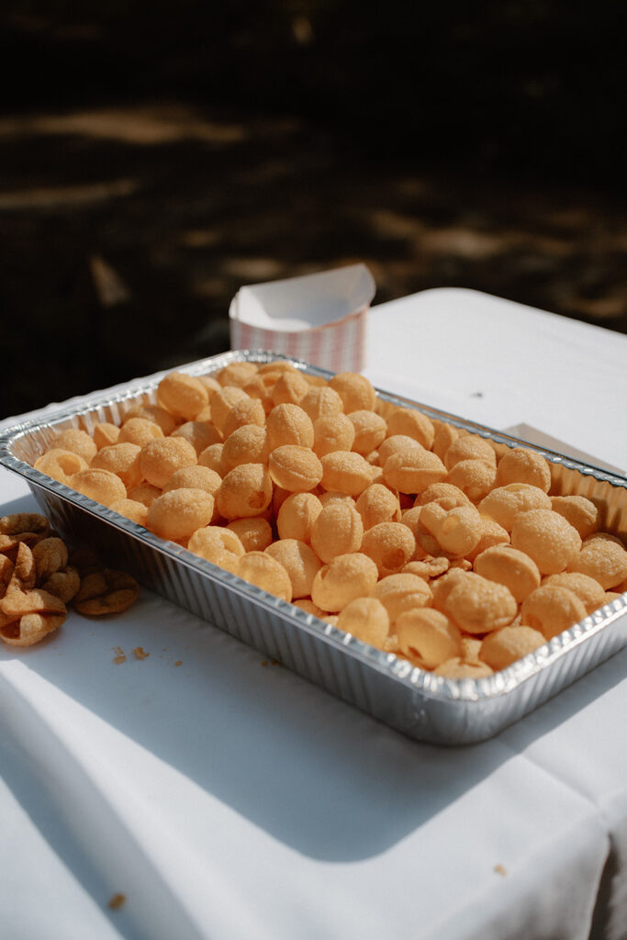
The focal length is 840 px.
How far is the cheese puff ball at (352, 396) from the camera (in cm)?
106.3
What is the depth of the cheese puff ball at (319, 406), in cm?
97.0
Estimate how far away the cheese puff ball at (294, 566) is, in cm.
77.5
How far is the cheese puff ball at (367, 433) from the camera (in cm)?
98.0
